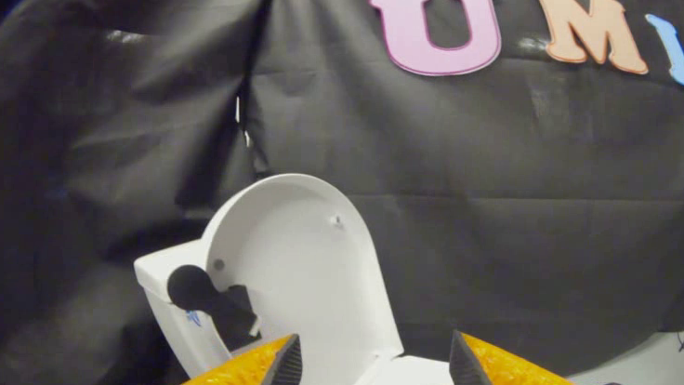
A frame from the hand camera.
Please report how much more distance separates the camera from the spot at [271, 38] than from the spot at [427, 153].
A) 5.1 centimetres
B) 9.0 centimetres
B)

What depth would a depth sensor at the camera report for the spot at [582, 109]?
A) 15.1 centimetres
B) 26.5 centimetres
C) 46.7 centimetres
C)

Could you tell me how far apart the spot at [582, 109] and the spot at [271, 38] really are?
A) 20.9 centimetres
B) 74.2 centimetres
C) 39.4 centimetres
B)

